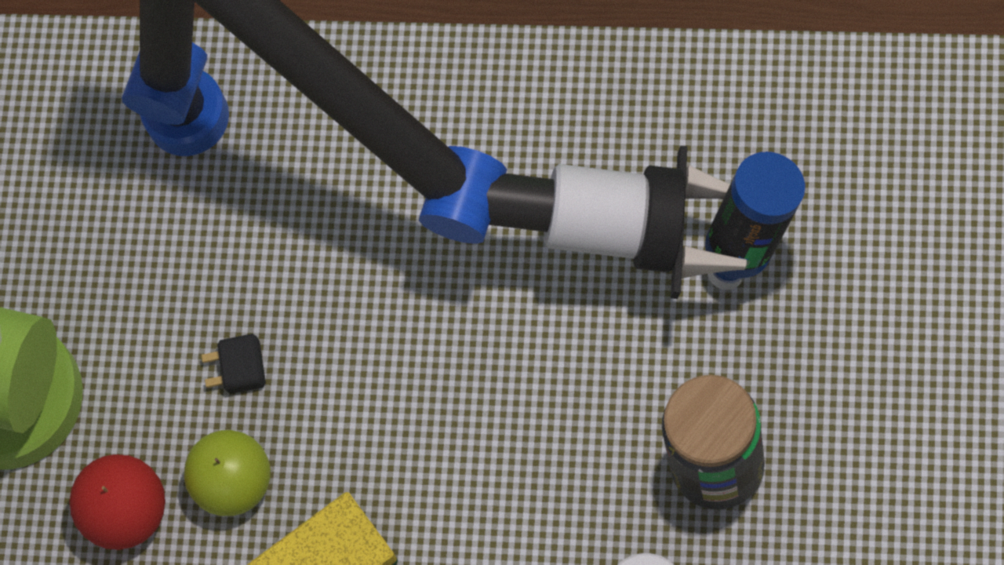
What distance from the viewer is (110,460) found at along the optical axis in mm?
2245

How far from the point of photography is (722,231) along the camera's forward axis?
219.0 cm

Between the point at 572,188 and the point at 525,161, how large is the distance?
186 mm

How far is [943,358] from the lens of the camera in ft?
7.40

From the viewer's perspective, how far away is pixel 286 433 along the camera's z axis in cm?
230.0

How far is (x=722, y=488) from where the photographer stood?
7.114 feet

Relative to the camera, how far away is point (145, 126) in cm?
237.0

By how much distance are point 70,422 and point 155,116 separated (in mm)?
265

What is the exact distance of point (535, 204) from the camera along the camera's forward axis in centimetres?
218.0

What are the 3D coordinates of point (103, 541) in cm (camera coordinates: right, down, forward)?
(-32.2, 20.9, 223.8)

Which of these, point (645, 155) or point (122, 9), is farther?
point (122, 9)

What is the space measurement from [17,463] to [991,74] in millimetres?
876

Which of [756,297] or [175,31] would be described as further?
[756,297]

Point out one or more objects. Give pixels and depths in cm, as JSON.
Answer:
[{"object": "bottle", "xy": [754, 214], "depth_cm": 213.5}]

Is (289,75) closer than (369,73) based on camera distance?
Yes

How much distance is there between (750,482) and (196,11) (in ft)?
4.03

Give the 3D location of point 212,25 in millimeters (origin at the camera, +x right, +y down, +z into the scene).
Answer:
(-253, -225, 2428)

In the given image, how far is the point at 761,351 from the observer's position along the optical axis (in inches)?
89.56
